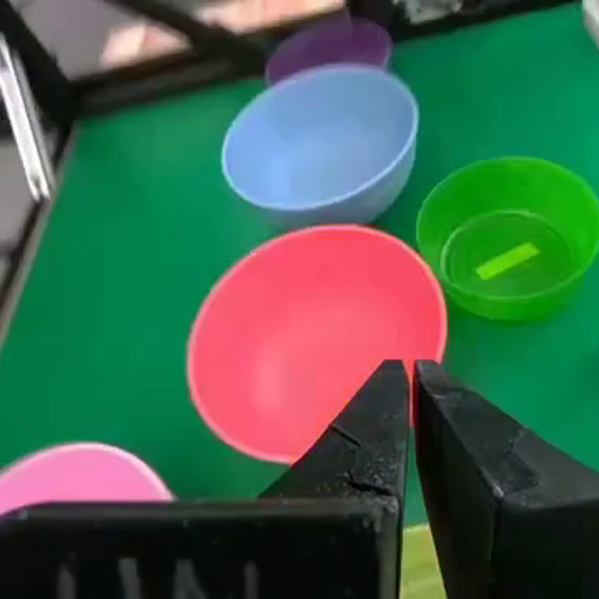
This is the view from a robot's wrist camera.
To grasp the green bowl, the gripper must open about 4.6 in.
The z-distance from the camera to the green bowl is 15.2 in.
